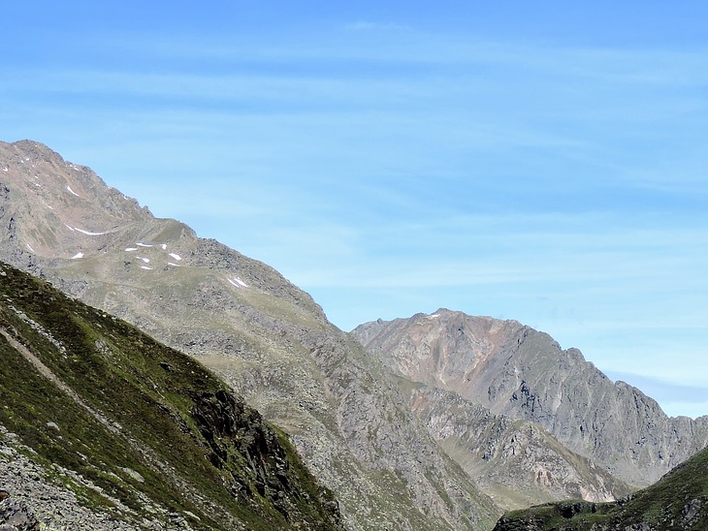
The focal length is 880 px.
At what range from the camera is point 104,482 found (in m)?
70.6

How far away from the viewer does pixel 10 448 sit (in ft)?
210

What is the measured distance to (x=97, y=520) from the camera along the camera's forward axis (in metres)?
57.4

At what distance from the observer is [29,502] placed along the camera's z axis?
53.4 m

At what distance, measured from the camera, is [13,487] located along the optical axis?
55.6 metres

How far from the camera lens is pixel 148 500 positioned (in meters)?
74.9

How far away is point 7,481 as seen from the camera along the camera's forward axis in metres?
56.1

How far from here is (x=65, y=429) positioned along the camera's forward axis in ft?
268

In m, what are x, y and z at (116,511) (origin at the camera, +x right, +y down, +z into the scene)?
(-16.88, 17.71, 63.45)

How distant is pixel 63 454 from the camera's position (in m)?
71.8
